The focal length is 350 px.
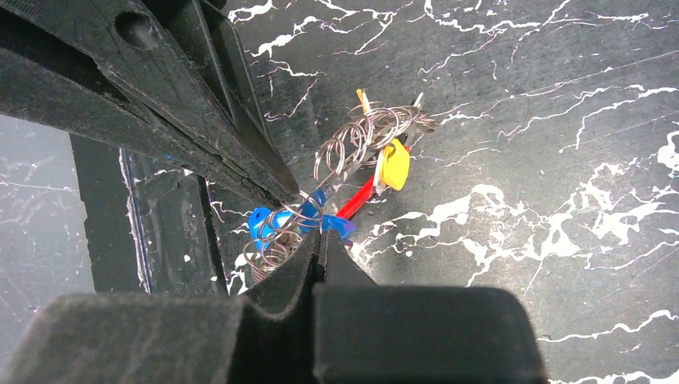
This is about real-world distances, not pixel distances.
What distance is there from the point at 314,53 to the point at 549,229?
0.209 metres

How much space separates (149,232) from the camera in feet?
0.969

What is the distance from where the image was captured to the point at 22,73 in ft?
0.262

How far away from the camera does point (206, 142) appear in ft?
0.359

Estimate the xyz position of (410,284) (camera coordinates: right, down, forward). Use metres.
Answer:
(0.050, 0.063, 0.247)

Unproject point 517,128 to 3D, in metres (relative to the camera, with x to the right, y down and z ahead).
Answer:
(0.119, -0.045, 0.231)

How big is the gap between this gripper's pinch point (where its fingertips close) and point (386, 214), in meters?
0.108

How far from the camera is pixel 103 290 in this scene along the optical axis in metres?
0.301

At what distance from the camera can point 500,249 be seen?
231 millimetres

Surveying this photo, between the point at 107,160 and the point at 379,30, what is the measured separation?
0.845 feet

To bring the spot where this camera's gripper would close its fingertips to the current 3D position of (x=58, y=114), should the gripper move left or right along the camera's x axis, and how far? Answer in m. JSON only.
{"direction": "left", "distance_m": 0.066}

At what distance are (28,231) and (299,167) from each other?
276 mm

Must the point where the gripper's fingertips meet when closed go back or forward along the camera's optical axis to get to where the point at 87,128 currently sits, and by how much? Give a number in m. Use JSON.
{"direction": "back", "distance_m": 0.054}

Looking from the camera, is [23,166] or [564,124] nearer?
[564,124]

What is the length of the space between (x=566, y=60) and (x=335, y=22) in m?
0.163

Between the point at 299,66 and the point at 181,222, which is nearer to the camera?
the point at 299,66

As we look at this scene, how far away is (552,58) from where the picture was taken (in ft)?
0.748

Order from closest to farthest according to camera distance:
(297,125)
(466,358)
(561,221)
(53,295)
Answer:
(466,358), (561,221), (297,125), (53,295)

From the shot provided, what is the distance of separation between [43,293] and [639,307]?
1.543ft

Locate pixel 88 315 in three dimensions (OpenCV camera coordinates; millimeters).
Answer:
(-23, 11, 32)

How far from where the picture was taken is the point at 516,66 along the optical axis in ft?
0.764

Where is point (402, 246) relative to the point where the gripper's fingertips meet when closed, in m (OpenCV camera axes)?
(0.052, 0.018, 0.096)

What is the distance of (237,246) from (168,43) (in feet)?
0.670

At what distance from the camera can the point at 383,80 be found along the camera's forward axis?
0.831 ft

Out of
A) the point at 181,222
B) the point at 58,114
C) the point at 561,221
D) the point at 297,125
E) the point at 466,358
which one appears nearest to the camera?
the point at 466,358

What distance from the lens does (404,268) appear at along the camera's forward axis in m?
0.244
